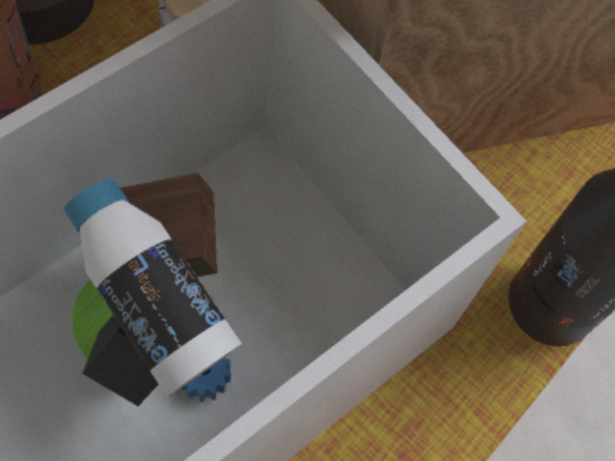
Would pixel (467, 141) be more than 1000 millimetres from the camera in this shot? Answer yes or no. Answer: no
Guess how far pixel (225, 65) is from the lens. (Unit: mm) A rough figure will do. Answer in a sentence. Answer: From the lens, pixel (225, 65) is about 559 millimetres away.
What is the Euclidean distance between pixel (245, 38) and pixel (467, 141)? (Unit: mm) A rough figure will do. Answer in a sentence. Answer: Pixel (467, 141) lies at a distance from pixel (245, 38) of about 194 millimetres.
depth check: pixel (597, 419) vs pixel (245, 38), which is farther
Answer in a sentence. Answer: Of the pair pixel (597, 419) and pixel (245, 38), the one farther out is pixel (597, 419).
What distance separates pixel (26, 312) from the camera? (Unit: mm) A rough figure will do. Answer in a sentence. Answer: Pixel (26, 312) lies at roughly 604 millimetres from the camera.
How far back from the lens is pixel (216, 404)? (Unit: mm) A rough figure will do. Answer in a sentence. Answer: Pixel (216, 404) sits 590 millimetres from the camera.
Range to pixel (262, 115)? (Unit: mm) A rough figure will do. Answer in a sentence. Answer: The z-distance from the camera to pixel (262, 115) is 651 millimetres.
